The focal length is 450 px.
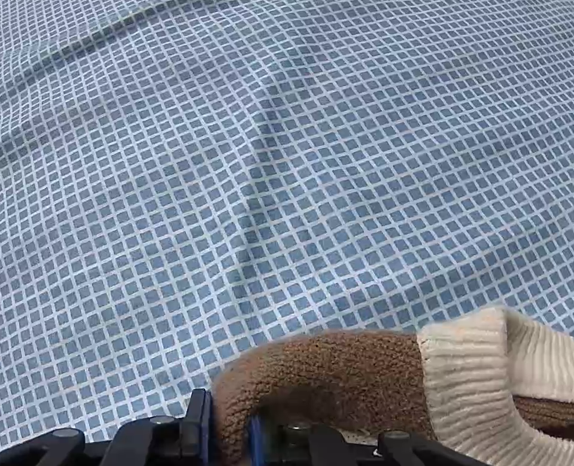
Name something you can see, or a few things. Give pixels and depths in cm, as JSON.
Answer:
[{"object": "sweater", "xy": [549, 425], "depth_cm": 14.7}]

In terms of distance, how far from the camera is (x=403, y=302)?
18.2cm

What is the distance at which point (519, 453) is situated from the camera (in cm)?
13.0

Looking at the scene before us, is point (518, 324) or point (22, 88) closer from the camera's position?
point (518, 324)

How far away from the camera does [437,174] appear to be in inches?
8.03

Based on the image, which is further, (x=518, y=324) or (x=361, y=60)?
(x=361, y=60)

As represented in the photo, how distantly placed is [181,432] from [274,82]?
18.1 cm

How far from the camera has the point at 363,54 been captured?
234 mm

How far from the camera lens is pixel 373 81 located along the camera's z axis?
227 millimetres

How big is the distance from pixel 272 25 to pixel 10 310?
210 mm

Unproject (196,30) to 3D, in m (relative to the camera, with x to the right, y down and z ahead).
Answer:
(-0.050, -0.121, 0.242)

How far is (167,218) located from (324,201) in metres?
0.072

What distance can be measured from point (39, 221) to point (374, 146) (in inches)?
6.68

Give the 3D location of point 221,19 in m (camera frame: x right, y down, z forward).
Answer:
(-0.035, -0.130, 0.245)

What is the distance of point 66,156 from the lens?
213mm

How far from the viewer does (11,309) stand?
18.3cm

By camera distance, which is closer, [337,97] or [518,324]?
[518,324]

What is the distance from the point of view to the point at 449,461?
8.2 cm
